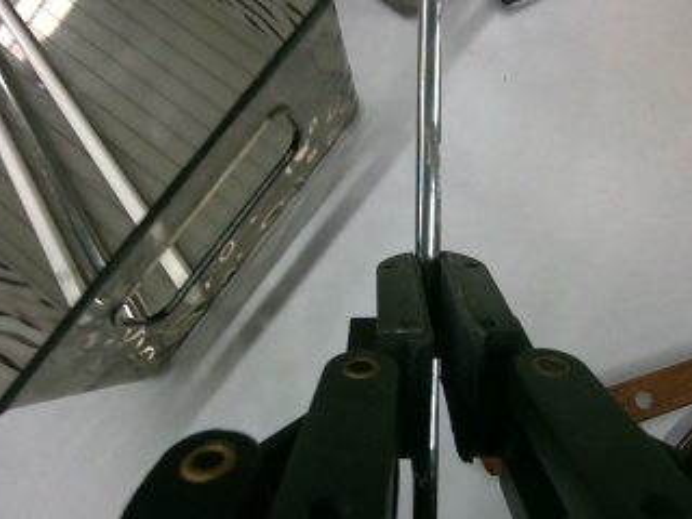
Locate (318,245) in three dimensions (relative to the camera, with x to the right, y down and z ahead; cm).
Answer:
(-1.1, -0.6, 19.8)

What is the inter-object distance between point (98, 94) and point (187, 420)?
0.150 m

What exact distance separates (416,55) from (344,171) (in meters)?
0.060

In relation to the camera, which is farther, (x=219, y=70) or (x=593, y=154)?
(x=219, y=70)

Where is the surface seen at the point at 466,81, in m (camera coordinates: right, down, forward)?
(0.051, -0.076, 0.196)

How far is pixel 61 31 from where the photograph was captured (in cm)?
22.9

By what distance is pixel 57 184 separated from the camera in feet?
0.718

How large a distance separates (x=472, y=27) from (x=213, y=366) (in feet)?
0.596

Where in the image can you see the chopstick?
(429, 152)

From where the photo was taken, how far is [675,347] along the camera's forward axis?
0.552 ft

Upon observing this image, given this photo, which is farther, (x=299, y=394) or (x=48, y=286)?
(x=48, y=286)

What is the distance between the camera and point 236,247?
0.183 metres

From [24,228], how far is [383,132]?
0.163 m

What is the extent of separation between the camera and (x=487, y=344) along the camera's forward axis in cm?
7.1

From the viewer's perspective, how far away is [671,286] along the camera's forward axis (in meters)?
0.172

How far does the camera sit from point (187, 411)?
0.198 metres

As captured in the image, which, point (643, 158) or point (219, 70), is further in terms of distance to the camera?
point (219, 70)

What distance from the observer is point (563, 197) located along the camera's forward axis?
0.601ft
